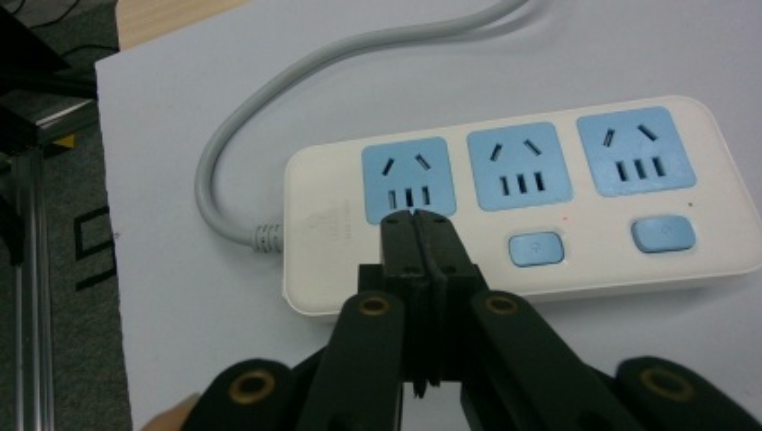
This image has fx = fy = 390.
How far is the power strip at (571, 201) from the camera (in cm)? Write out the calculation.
Actual size ≈ 16.4 cm
Edges: (287, 230), (743, 185)
Size in the image = √((743 - 287)² + (230 - 185)²) = 458 px
Depth = focal length × actual size / size in the image = 390 × 16.4 / 458 = 14.0 cm
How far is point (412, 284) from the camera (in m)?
0.079
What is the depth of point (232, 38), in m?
0.235
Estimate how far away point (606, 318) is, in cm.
15.2
